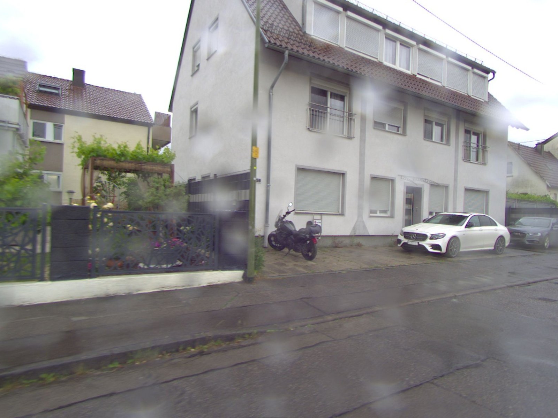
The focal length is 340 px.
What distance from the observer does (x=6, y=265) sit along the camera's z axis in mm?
5125

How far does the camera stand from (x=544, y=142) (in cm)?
3378

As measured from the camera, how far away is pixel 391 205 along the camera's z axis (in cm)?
1433

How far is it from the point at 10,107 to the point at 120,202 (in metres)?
8.76

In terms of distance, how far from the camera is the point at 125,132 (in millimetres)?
21456

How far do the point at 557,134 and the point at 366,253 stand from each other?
3349 cm

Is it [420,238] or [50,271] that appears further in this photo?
[420,238]

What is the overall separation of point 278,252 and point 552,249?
1224 centimetres

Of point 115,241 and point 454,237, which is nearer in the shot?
point 115,241

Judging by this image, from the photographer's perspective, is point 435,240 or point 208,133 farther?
point 208,133

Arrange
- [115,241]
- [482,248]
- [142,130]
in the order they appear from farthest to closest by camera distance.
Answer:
[142,130]
[482,248]
[115,241]

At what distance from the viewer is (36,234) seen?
496 centimetres

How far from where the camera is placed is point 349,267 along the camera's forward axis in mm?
8341

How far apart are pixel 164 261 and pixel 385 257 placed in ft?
20.8

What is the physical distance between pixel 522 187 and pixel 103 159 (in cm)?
3107

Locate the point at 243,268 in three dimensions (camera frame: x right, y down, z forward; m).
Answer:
(-0.69, 1.10, 6.62)

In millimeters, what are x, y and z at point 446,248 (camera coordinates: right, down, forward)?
(5449, 1248, 11271)

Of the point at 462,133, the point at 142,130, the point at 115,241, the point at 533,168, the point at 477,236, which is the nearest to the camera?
the point at 115,241

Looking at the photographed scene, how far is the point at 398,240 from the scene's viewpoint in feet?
39.3

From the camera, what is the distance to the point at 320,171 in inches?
490

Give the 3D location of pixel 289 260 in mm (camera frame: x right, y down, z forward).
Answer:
(259, 1245, 8703)

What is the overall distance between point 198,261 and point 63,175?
55.8 ft

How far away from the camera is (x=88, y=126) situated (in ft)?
66.8
